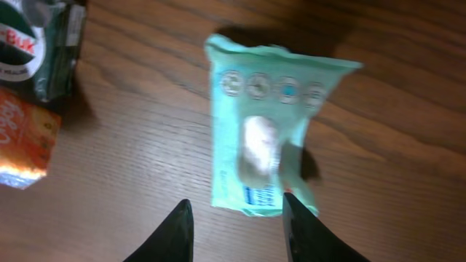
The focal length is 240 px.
If a pan meant to centre the snack bag at (30, 124) went the wrong way, which edge of the view would the snack bag at (30, 124) drift toward, left or right?
=> left
The snack bag at (30, 124) lands on which side, right or left, if the image is flipped side-to-side?
=> right
